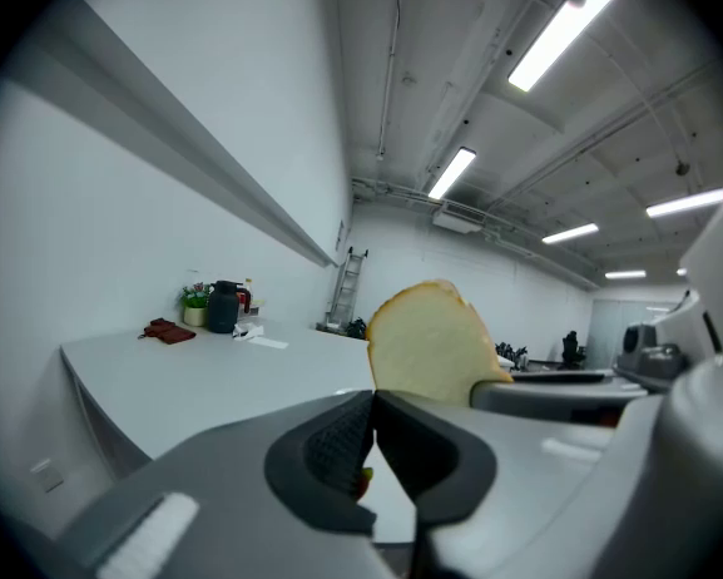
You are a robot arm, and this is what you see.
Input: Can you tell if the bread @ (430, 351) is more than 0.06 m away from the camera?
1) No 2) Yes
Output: 2
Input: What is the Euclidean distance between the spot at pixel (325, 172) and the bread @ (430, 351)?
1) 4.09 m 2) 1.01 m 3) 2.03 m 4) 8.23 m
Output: 3
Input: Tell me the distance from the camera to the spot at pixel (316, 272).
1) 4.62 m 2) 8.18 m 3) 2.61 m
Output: 3
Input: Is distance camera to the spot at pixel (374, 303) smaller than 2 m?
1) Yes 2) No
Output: 2
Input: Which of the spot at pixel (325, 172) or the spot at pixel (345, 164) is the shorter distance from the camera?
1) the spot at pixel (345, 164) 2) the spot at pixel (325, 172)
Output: 2
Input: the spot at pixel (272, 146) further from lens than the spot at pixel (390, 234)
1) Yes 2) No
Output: 2
